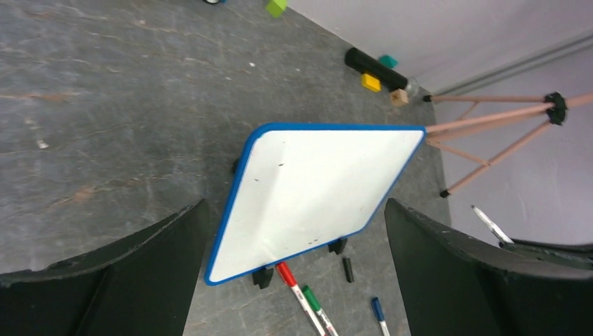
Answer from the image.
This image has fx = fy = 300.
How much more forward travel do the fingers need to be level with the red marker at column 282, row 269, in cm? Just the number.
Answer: 8.1
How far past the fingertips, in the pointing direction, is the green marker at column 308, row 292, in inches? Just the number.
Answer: 2.4
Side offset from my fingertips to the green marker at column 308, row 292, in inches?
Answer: 0.5 right
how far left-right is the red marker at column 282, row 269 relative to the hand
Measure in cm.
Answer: 2.4 left
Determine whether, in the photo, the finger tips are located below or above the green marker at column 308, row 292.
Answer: above
